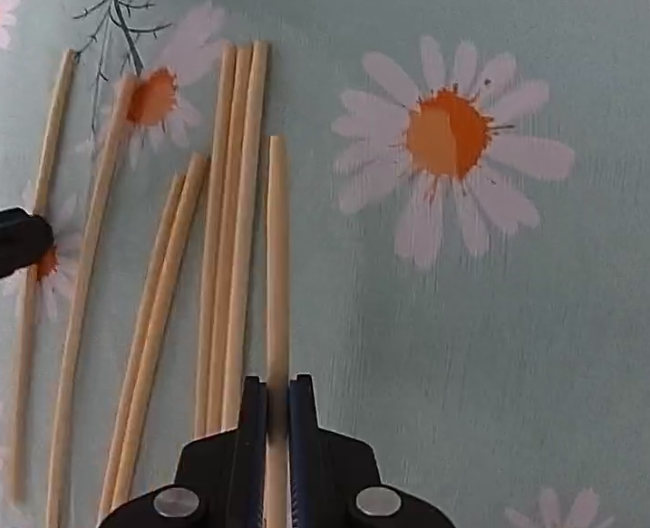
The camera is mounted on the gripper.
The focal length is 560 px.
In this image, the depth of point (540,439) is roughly 12.9 cm.
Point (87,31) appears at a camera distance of 19.1 cm.
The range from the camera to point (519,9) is 13.3 cm.
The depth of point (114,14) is 18.6 cm.
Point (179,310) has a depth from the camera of 17.0 cm.
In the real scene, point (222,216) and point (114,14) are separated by 9.7 cm, point to point.
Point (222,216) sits 16.3 cm from the camera.
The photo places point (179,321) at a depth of 17.0 cm.
